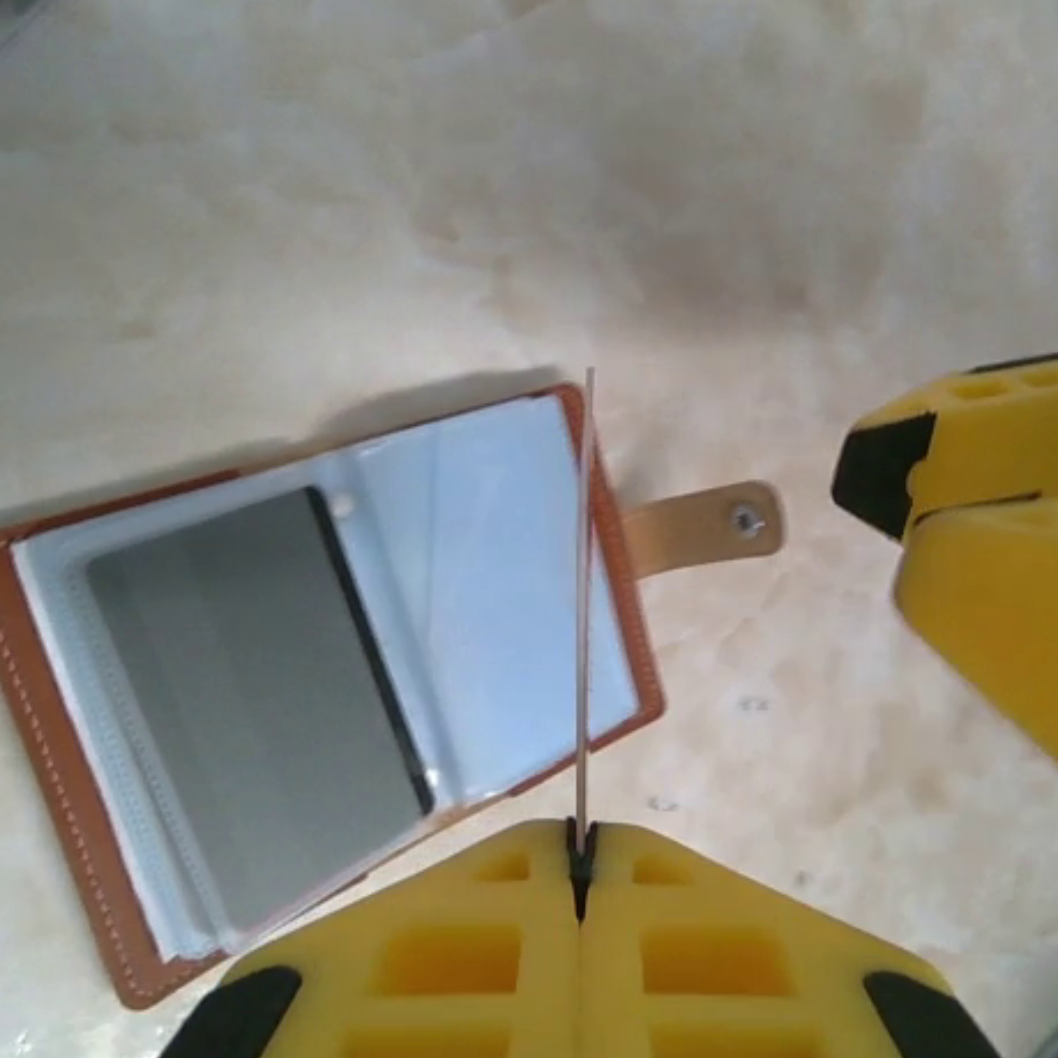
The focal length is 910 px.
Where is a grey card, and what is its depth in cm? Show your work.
Location: (275, 752)
Edges: (192, 527), (324, 886)
Size in pixels = √((324 - 192)² + (886 - 527)²) = 382 px
True size ≈ 8.6 cm
Depth = focal length · true size / size in pixels = 910 · 8.6 / 382 = 20.5 cm
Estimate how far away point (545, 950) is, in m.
0.07
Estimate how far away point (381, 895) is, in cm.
7.5
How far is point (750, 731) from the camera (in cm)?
31.3
